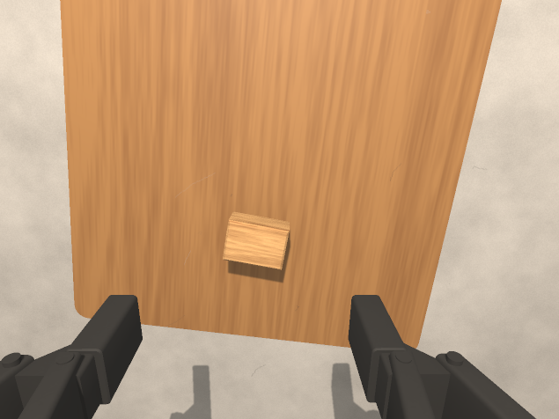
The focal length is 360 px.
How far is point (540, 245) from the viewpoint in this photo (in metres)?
0.263

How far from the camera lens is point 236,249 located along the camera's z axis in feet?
0.803

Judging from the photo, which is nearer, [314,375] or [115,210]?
[115,210]

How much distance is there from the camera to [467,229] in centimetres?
26.1

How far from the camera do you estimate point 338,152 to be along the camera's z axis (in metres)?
0.249

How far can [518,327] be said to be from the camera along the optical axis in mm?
281

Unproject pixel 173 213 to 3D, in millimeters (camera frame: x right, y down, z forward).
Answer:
(-78, 3, 264)

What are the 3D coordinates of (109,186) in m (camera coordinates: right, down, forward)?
(-0.123, -0.017, 0.260)

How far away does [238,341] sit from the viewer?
0.291 metres

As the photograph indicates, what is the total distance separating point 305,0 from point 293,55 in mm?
33

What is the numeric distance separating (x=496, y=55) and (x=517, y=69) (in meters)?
0.017

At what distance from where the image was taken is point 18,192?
26.4 cm

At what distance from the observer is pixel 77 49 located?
237 mm

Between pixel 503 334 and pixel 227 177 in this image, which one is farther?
pixel 503 334

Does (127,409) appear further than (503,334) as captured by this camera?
Yes

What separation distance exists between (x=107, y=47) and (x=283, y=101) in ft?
0.396

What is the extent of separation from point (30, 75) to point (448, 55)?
27.7 cm

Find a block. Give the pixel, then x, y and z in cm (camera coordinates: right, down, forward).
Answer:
(256, 240), at (-1.6, 2.1, 24.3)
